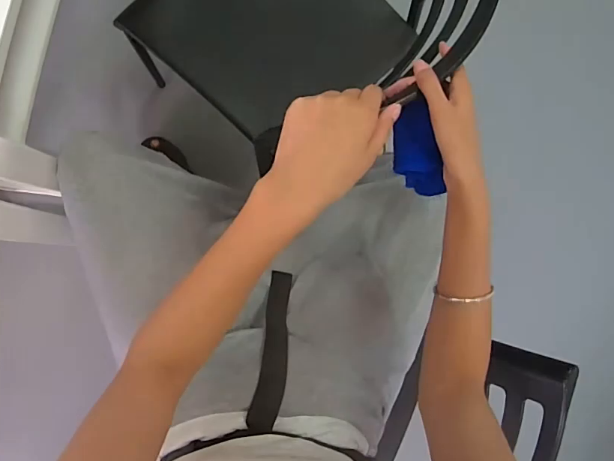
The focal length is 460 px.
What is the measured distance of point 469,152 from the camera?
1.326 feet

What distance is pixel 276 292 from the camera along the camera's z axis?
2.246ft

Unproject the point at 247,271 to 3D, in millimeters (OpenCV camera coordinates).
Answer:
(-47, 33, 368)

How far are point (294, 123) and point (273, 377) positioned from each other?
0.304m

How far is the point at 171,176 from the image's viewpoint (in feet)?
2.447

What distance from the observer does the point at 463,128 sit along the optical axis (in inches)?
15.74

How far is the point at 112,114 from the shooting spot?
1.053 meters

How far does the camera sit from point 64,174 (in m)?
0.597

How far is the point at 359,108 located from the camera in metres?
0.373

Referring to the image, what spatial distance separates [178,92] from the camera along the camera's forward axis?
1.108 meters

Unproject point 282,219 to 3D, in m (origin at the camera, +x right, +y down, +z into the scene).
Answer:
(-0.020, -0.008, 0.361)

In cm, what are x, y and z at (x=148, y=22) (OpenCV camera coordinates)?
(-26.4, -35.6, 70.0)

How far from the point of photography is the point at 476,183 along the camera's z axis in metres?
0.400
